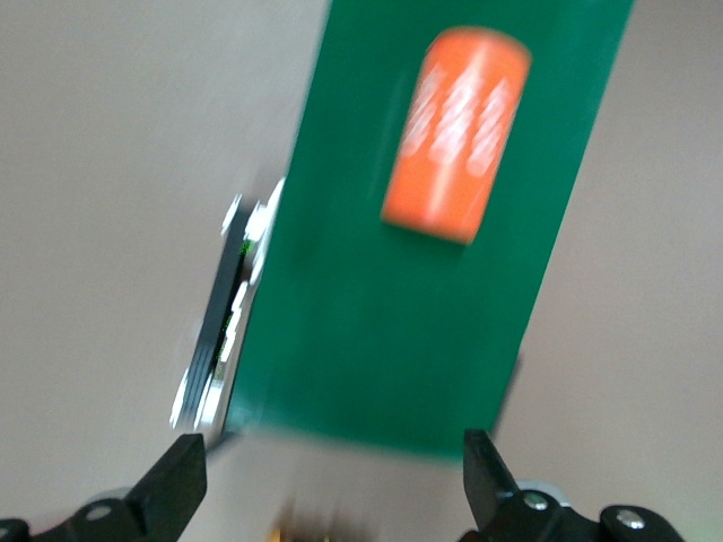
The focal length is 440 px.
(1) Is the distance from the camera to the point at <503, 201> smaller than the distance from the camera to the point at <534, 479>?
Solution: yes
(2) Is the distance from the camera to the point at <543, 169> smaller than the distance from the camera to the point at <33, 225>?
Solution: yes
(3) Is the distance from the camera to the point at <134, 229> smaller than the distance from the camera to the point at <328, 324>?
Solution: no
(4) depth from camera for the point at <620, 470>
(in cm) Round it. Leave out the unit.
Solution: 36
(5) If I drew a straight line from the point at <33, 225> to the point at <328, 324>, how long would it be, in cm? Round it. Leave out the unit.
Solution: 20
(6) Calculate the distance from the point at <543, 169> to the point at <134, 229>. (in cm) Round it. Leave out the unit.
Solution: 25
